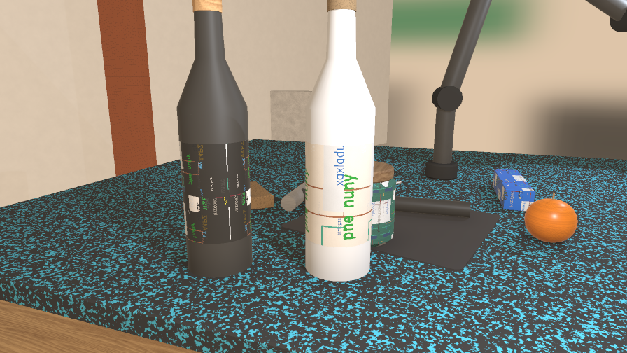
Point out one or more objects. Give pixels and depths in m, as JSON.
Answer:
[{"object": "box", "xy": [512, 190], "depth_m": 0.697}, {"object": "bottle", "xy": [214, 155], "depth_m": 0.430}]

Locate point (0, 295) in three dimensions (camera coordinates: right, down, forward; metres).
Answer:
(-0.351, 0.134, 0.463)

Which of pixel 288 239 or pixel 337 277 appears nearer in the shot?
pixel 337 277

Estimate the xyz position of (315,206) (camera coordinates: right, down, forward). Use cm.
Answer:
(0.3, 3.3, 44.4)

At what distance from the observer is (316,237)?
0.451 metres

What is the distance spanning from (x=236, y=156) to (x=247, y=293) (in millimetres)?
144

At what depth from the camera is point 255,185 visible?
77.7 cm

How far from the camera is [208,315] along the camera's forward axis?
0.386 meters

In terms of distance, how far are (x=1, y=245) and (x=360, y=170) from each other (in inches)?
19.29

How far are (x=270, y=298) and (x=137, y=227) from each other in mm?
299

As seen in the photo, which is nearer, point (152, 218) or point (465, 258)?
point (465, 258)

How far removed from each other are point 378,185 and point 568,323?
24.1 centimetres

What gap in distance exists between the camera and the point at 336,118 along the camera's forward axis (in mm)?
413

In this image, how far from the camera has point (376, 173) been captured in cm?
51.8

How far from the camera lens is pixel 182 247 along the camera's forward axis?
0.543 metres

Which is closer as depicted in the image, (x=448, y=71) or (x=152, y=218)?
(x=152, y=218)

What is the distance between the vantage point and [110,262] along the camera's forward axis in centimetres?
49.7

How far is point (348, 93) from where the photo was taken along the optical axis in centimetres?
41.4
